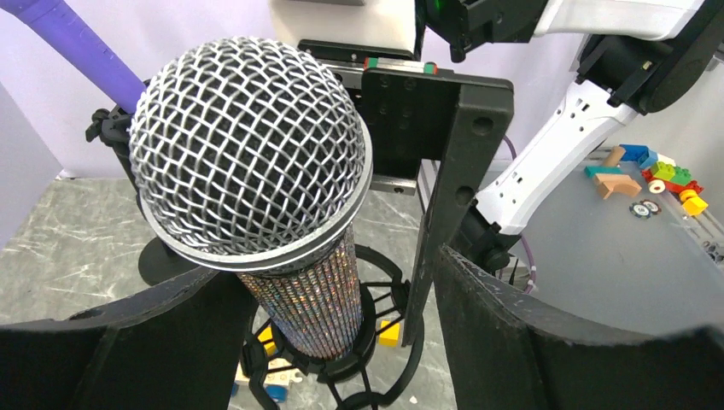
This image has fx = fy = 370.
The correct sideways move for the gripper to line up with the microphone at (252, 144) is to the left.
versus the black round-based stand at (338, 371), the microphone in camera depth: closer
Toward the black round-based stand at (338, 371), the microphone must move in the image in this vertical direction: down.
